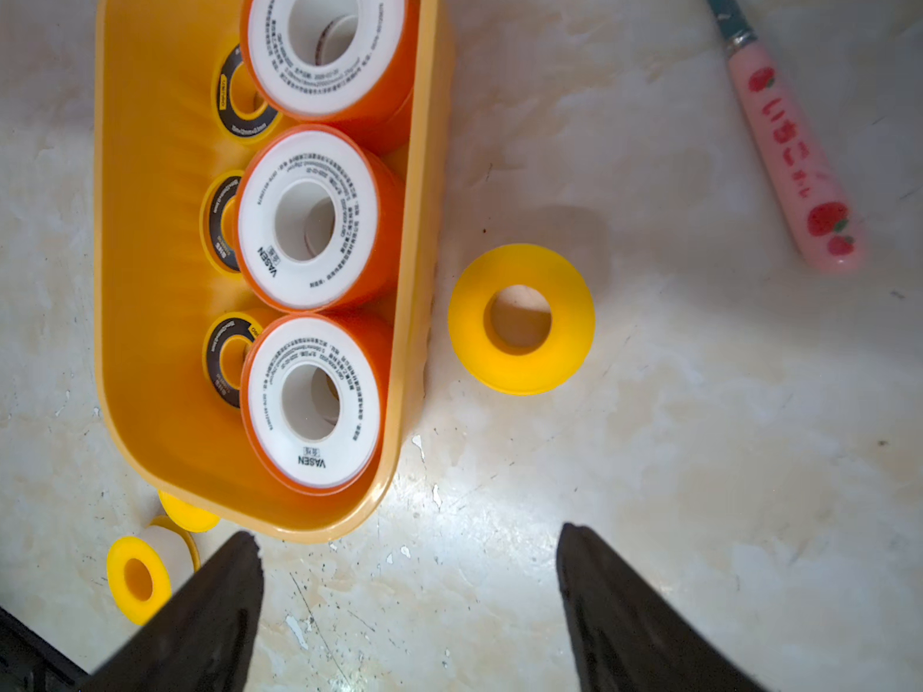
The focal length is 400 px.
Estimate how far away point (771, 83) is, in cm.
14.0
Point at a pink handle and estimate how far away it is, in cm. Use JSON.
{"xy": [830, 234], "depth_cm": 13.6}
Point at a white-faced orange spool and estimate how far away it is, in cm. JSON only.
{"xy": [319, 202], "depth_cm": 17.6}
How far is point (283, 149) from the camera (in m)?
0.168
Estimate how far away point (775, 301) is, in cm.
15.3
